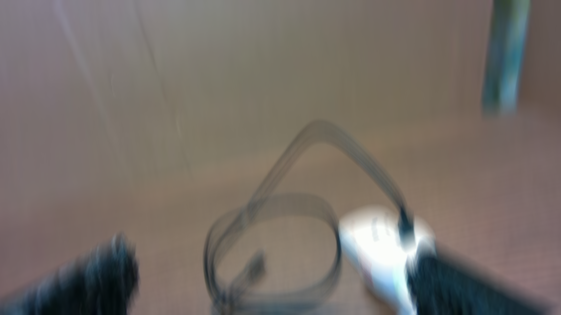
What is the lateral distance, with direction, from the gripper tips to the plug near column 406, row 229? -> 11.5 cm to the right
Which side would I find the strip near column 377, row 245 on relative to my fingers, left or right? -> Right
